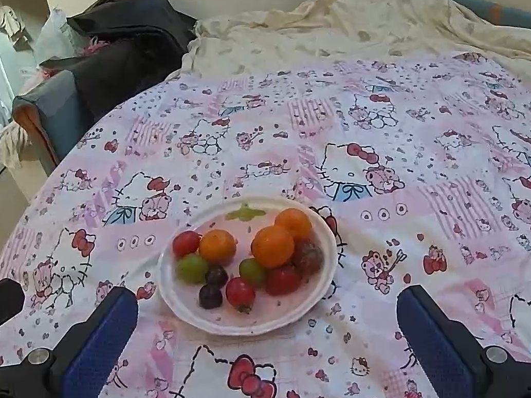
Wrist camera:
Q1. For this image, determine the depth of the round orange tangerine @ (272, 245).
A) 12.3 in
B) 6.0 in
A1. A

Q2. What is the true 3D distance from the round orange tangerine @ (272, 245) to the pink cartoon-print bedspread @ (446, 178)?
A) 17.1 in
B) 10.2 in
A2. B

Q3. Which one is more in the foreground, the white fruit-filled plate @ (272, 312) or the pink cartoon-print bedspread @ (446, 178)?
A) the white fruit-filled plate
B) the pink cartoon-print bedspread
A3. A

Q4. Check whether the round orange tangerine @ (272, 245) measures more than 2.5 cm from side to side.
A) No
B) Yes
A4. B

